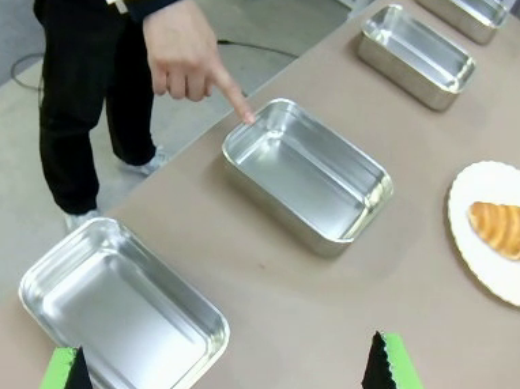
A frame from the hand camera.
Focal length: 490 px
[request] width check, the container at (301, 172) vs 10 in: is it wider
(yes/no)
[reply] No.
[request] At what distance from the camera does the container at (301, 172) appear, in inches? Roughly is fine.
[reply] 24 in.
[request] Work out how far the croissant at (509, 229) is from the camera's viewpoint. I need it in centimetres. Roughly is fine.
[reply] 54 cm.
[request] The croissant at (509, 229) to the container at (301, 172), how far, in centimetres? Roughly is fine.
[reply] 29 cm.
